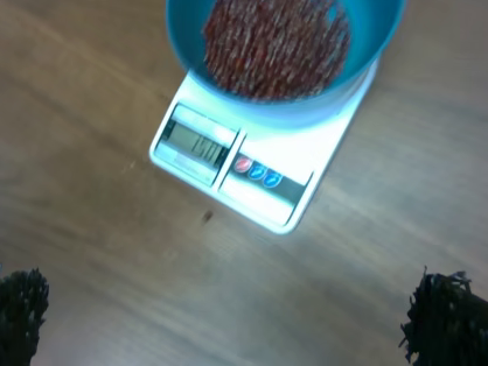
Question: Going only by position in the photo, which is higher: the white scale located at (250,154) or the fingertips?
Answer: The white scale located at (250,154)

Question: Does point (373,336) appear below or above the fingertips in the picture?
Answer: Below

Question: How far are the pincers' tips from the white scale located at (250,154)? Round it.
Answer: About 24 cm

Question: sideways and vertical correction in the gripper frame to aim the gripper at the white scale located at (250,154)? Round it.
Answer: Right 1 cm / down 7 cm

